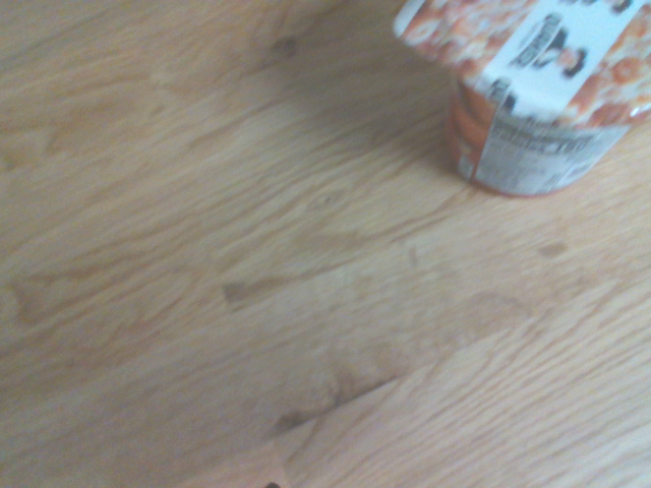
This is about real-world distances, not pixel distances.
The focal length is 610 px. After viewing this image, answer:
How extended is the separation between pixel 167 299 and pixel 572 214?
7.03 inches

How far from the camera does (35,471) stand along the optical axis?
0.798 feet

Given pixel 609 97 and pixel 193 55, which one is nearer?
pixel 609 97

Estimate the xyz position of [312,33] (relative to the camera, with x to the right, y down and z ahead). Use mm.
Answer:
(-6, -106, 308)

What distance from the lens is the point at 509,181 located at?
0.820ft

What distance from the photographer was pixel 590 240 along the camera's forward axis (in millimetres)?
264

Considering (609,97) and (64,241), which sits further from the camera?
(64,241)

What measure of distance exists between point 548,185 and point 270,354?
0.132 metres

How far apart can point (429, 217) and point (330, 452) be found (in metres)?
0.108

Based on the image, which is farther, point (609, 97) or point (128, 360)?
point (128, 360)

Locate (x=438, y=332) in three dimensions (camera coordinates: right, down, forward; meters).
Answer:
(0.047, 0.036, 0.254)

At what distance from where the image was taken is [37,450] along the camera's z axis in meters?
0.246

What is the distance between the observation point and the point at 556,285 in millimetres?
259

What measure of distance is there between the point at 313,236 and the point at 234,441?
0.091 meters

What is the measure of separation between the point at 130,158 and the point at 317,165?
87mm

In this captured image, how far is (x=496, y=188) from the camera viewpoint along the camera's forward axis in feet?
0.862

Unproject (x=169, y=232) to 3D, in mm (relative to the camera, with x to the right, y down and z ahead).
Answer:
(-69, -6, 275)

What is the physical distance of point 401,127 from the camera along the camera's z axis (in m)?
0.288

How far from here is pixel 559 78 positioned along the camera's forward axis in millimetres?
189

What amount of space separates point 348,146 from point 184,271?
9.4 centimetres

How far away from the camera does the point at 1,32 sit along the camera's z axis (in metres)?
0.314
